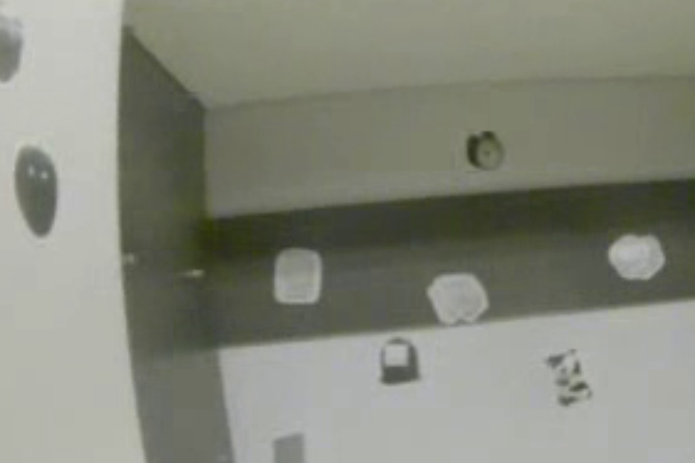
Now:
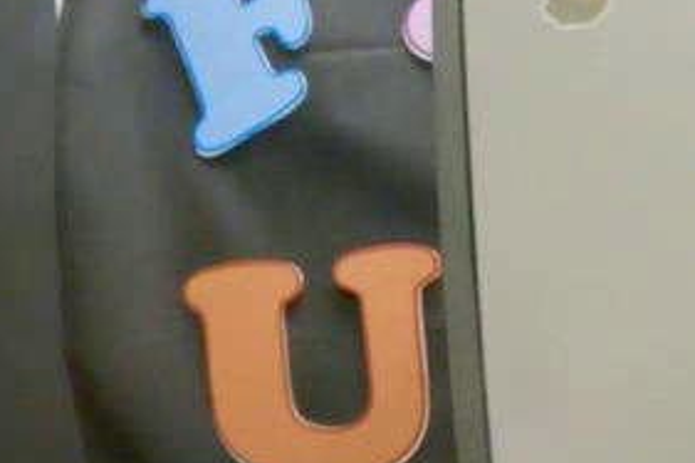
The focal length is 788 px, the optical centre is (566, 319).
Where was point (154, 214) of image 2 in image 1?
out of view
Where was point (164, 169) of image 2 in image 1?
out of view
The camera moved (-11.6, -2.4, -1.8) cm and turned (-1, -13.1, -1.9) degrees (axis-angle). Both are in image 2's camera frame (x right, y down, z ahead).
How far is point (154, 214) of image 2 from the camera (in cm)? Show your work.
In image 1: out of view, so can't triangulate
Estimated depth ~ 88.4 cm
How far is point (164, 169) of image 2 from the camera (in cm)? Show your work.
In image 1: out of view, so can't triangulate
Estimated depth ~ 88.9 cm
